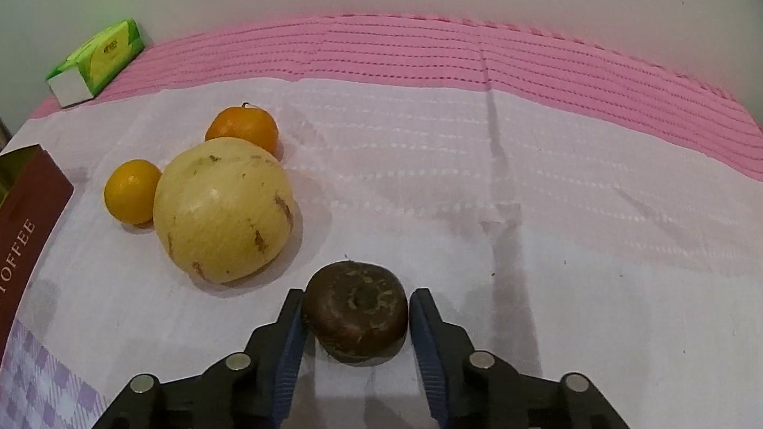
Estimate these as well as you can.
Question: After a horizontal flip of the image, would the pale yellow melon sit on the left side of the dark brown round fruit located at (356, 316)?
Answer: no

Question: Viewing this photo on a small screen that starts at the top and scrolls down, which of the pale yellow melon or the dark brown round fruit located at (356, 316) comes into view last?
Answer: the dark brown round fruit

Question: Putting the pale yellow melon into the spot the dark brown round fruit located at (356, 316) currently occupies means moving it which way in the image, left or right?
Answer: right

